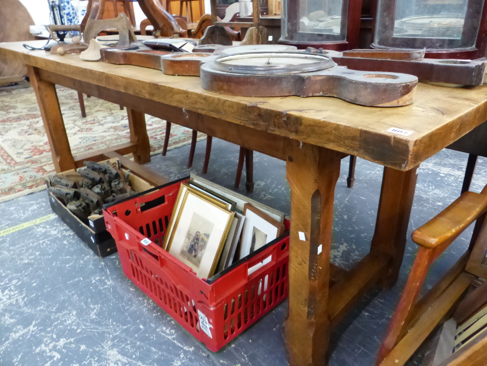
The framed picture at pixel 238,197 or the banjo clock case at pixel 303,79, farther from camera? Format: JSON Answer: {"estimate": "framed picture"}
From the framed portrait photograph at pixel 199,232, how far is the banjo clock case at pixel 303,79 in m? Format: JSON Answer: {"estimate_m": 0.82}
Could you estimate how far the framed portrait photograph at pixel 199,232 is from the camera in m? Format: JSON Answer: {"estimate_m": 1.83}
